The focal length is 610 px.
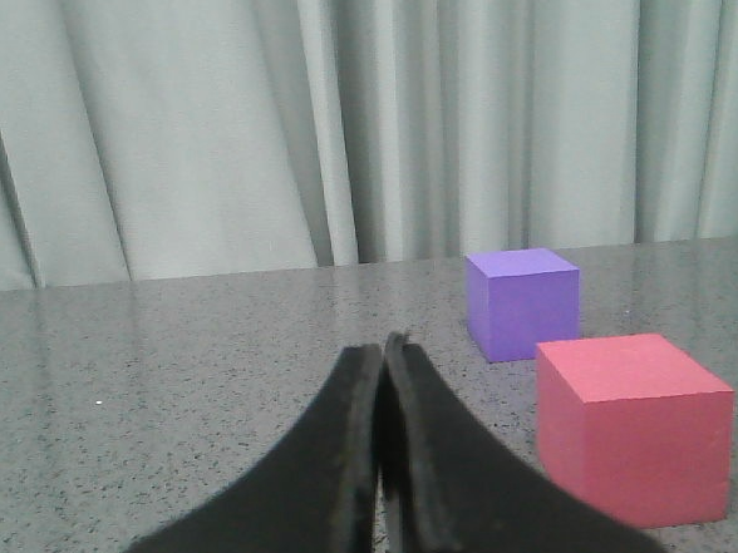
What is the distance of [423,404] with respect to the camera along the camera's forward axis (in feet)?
0.31

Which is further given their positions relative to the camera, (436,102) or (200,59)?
(436,102)

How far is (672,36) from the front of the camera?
63.1cm

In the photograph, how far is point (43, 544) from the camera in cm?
27.2

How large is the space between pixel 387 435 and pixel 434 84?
23.11 inches

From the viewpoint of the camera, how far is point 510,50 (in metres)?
0.63

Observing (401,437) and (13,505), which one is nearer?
(401,437)

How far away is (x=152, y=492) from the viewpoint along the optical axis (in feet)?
0.99

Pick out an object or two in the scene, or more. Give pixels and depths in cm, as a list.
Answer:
- pink foam cube [633, 428]: 24.1 cm
- purple foam cube [524, 301]: 39.8 cm

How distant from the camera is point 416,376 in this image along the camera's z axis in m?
0.10

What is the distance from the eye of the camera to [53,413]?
1.269ft

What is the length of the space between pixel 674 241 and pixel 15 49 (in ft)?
2.31

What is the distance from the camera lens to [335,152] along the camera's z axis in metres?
0.63

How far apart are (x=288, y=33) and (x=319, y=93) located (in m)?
0.07

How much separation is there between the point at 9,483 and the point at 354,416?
0.986 ft

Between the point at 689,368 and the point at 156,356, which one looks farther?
the point at 156,356

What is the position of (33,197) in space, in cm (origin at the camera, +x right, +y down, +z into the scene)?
(-33.9, -8.0, 62.9)

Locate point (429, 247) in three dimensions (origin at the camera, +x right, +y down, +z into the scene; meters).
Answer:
(0.069, -0.033, 0.693)
